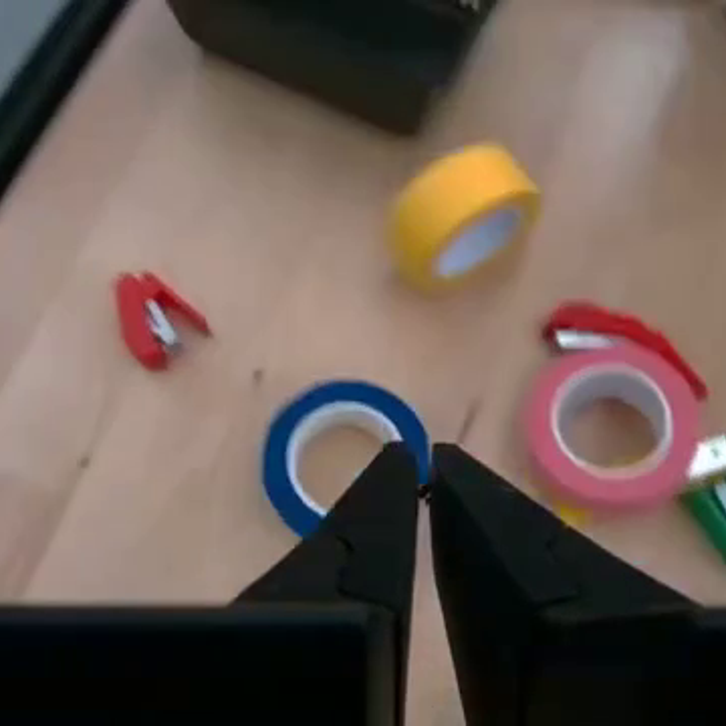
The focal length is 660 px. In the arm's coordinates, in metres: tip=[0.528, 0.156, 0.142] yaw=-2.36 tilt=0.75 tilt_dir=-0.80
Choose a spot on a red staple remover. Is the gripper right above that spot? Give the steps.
Red staple remover: pixel (158, 319)
Where the gripper would land: (388, 564)
Error right in the picture ≈ -0.094 m
Error up in the picture ≈ 0.093 m
Picture right, in the arm's axes = (cos(yaw), sin(yaw)) = (cos(-2.36), sin(-2.36)) = (-0.710, -0.704)
Picture up, in the arm's axes = (-sin(yaw), cos(yaw)) = (0.704, -0.710)
Move = error right · picture right + error up · picture up = -0.094 · (-0.710, -0.704) + 0.093 · (0.704, -0.710) = (0.132, 0.000) m
New position = tip + move = (0.528, 0.156) + (0.132, 0.000) = (0.660, 0.156) m
Length of the move = √(0.132² + 0.000²) = 0.132 m
Lined up (within 0.02 m)? 0.132 ≥ 0.02, so no
